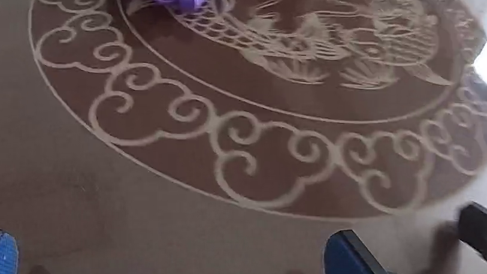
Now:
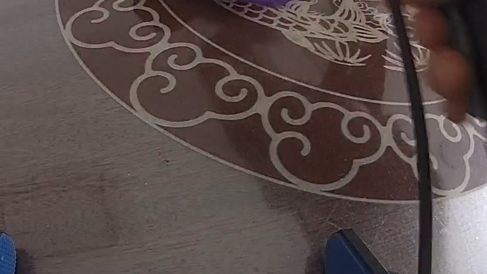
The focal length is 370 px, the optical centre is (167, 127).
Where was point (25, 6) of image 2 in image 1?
[0, 24]
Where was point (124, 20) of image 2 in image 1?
[90, 40]
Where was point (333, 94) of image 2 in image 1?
[286, 113]
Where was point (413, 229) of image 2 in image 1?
hidden
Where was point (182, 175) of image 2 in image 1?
[131, 191]
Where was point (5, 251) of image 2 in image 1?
on the gripper
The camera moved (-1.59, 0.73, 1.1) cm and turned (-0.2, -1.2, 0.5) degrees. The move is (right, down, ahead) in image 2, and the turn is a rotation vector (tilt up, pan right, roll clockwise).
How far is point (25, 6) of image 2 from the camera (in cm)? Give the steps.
Match in image 1: (0, 24)
Lens distortion: too large to triangulate
Depth ≈ 19.1 cm
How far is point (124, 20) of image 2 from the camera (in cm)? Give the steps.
Match in image 1: (90, 40)
Lens distortion: small
Without the rotation = (90, 40) rotated by (0.2, 1.2, -0.5) degrees = (97, 40)
Parallax in x = 97 - 124 = -27 px
Pixels from centre = 97 - 167 = -70 px
Depth = (focal length · move right - pixels from centre · move ahead) / parallax = (370 · (-1.59) - (-70) · 1.1) / (-27) = (-588.3 - (-77)) / (-27) = -511.3 / (-27) = 18.9 cm
